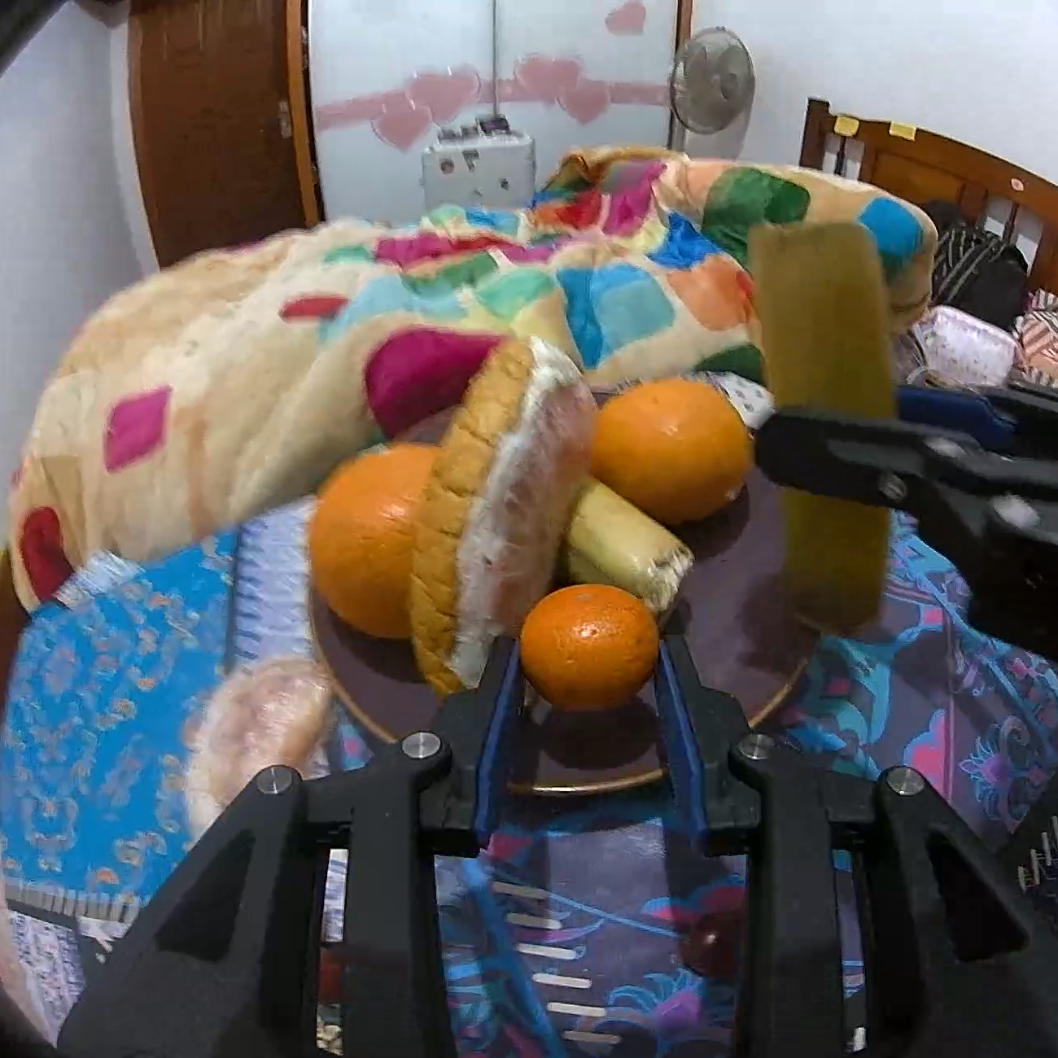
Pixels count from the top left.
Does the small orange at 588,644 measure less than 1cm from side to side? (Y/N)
N

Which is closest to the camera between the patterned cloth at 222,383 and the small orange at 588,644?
I'd say the small orange.

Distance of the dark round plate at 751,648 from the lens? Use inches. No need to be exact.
About 6in from the camera.

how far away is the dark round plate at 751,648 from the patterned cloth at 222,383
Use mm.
It's about 470mm.

